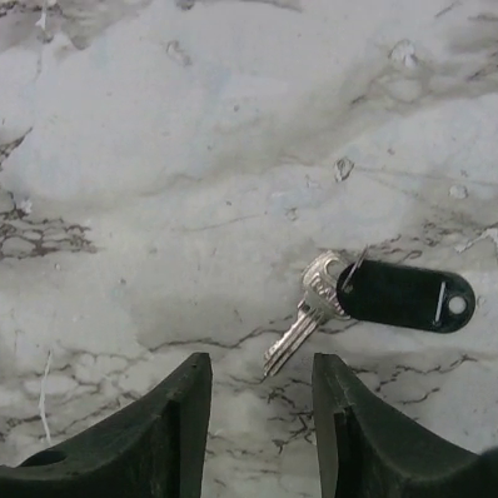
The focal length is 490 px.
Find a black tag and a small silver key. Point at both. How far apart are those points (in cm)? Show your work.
Black tag: at (391, 294), depth ≈ 17.7 cm
Small silver key: at (319, 305), depth ≈ 18.4 cm
Offset in the image plane ≈ 2.5 cm
Depth offset = 18.4 - 17.7 = 0.7 cm
Total distance = √(offset in the image plane² + depth offset²) = √(2.5² + 0.7²) = 2.6 cm
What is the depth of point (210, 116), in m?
0.188
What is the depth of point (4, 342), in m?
0.208
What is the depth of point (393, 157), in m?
0.177
